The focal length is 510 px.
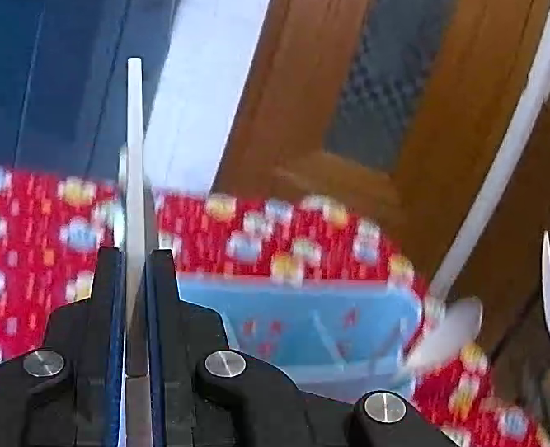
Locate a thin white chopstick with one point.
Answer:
(135, 144)

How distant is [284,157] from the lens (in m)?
1.68

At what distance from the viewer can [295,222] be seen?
0.59 meters

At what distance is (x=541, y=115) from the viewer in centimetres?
136.8

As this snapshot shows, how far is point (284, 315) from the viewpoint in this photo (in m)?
0.30

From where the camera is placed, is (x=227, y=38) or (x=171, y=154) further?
(x=171, y=154)

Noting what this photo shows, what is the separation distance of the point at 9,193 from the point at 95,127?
95.1 cm

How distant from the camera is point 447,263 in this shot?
1738 mm

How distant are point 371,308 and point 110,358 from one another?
0.855ft

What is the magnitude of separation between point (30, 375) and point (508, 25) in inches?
64.93

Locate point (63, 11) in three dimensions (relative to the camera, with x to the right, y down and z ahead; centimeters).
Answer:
(-42.0, -42.8, 90.0)

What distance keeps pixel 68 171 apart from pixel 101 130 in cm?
16.2

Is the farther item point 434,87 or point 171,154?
point 171,154

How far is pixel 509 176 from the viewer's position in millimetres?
1492

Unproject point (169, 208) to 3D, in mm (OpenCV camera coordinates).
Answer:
(-108, -15, 516)

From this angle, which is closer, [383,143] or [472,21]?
[472,21]

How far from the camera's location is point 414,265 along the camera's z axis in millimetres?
1769

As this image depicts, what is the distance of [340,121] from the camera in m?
1.61
